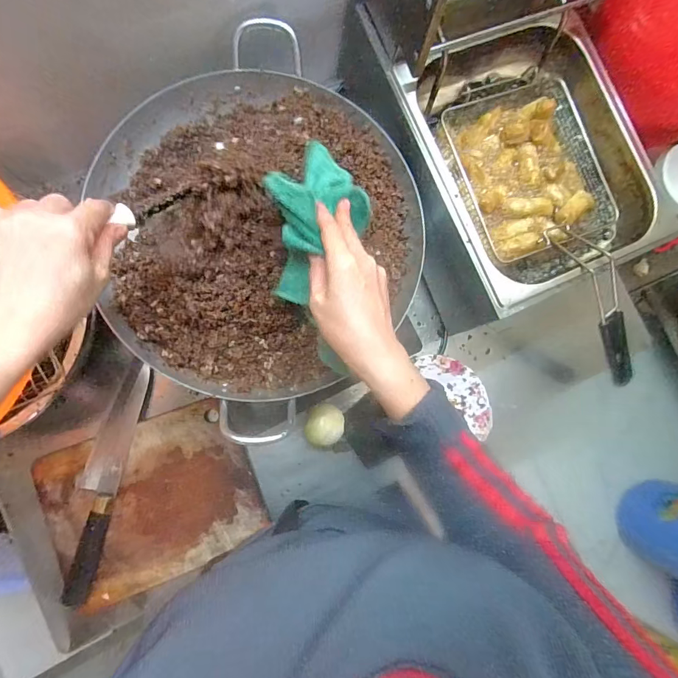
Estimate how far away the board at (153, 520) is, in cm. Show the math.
Edge pixels: (52, 543), (252, 470)
Physical size parallel to the image plane ≈ 28.6 cm
Size in the image = √((252 − 52)² + (543 − 470)²) = 213 px
Focal length ≈ 410 px
Depth = focal length × physical size ÷ size in the image = 410 × 28.6 ÷ 213 = 55.1 cm
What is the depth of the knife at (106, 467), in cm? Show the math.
Edge pixels: (133, 360), (65, 605)
Physical size parallel to the image plane ≈ 33.4 cm
Size in the image = √((133 − 65)² + (605 − 360)²) = 254 px
Depth = focal length × physical size ÷ size in the image = 410 × 33.4 ÷ 254 = 53.9 cm
